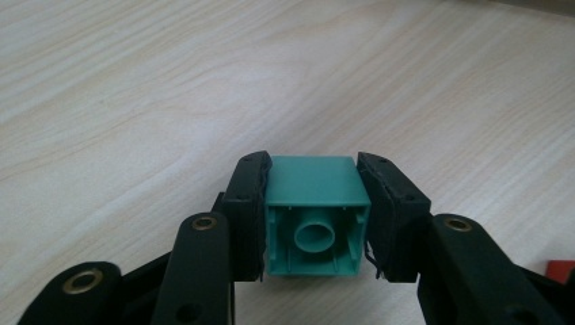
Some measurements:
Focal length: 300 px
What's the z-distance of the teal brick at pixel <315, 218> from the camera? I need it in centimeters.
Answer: 7.9
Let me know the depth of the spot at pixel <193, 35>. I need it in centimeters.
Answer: 14.4
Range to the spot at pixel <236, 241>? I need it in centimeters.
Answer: 7.5
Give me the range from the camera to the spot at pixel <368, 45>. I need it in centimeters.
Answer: 14.1
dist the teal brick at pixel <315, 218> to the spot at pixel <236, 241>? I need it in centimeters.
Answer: 2.1
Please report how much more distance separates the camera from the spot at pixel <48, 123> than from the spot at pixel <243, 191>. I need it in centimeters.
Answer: 5.4
